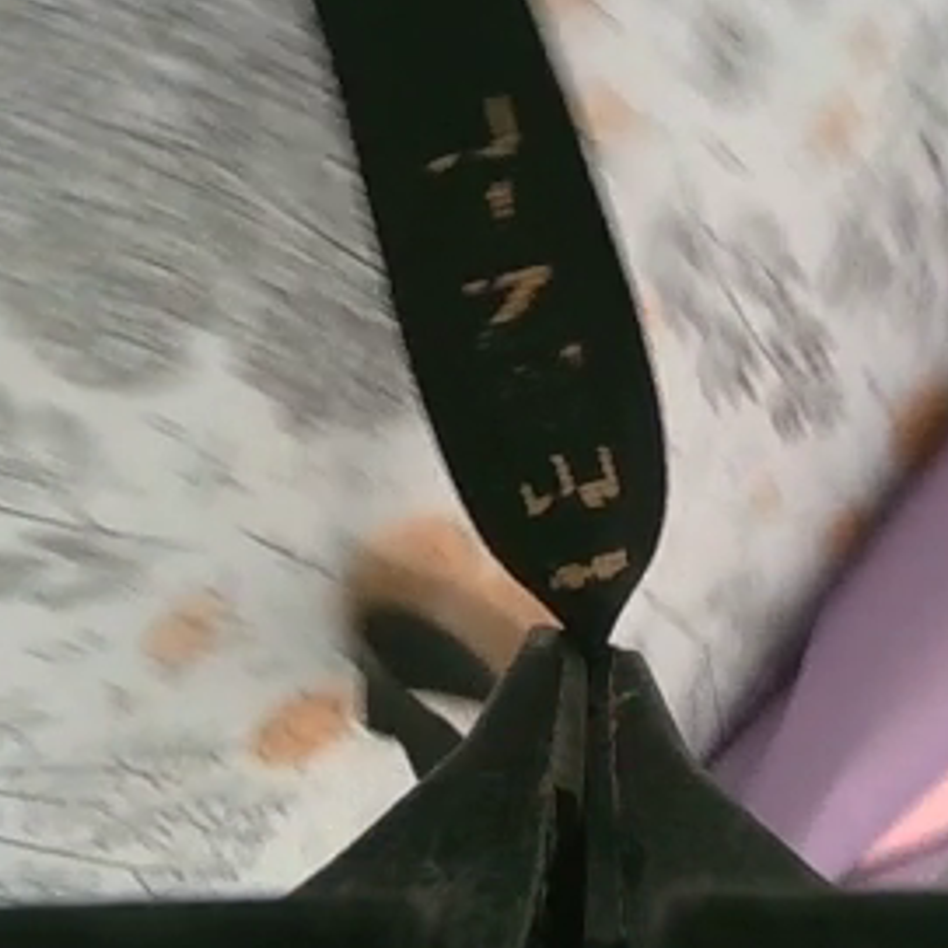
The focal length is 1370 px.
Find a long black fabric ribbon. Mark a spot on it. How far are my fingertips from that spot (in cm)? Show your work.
Where the fingertips would meet: at (585, 665), depth ≈ 14.9 cm
Long black fabric ribbon: at (522, 330), depth ≈ 14.6 cm
Ahead = object depth − fingertip depth = 14.6 − 14.9 = -0.3 cm
Right of the fingertips ≈ -0.7 cm
Down from the fingertips ≈ -3.6 cm
Total distance = √(ahead² + right² + down²) = √((-0.3)² + (-0.7)² + (-3.6)²) = 3.7 cm
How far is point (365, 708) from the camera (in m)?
0.293
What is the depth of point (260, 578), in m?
0.254
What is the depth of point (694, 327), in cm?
29.7
